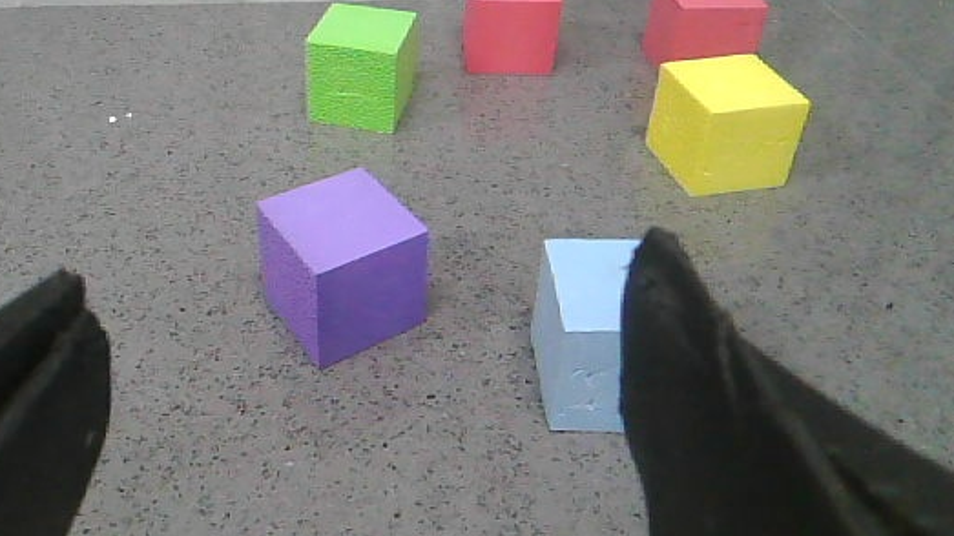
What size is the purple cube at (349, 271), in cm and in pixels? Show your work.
Physical size ≈ 8.2 cm
Endpoints: (318, 180), (375, 344)
Size in the image = sqrt((375 - 318)^2 + (344 - 180)^2) = 174 px
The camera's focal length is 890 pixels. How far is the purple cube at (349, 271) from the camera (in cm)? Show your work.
Distance from the camera = focal length * physical size / size in the image = 890 * 8.2 / 174 = 41.9 cm
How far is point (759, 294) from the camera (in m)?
0.46
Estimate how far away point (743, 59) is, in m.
0.55
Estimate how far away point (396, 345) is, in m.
0.43
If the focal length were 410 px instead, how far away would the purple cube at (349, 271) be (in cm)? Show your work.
Distance from the camera = focal length * physical size / size in the image = 410 * 8.2 / 174 = 19.3 cm
